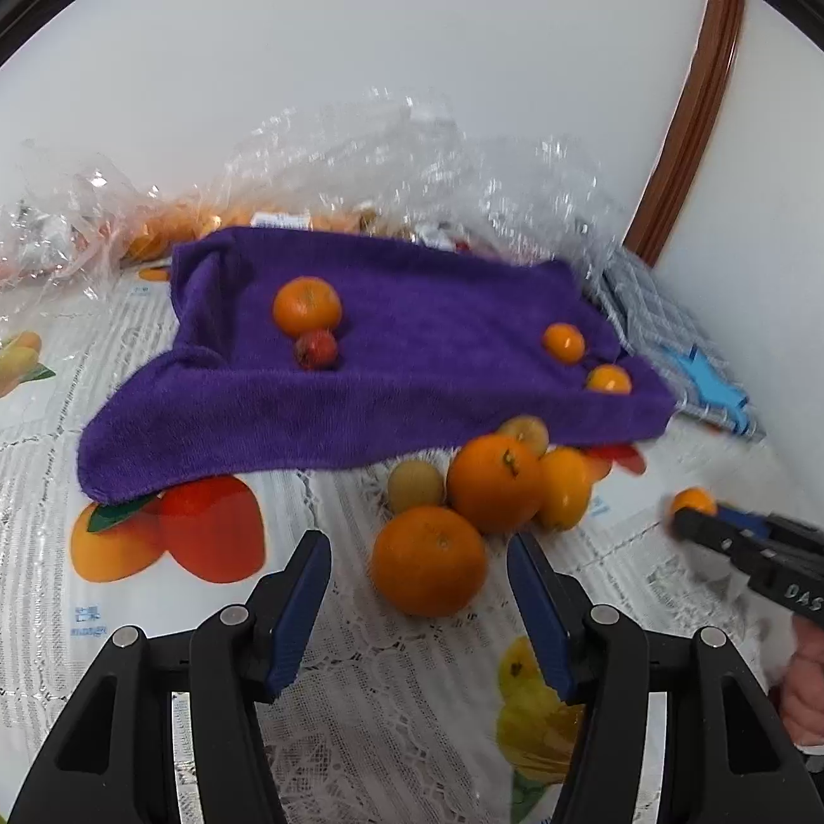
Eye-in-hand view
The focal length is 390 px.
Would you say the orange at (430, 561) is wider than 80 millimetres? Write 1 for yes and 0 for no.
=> 0
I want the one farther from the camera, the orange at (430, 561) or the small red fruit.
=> the small red fruit
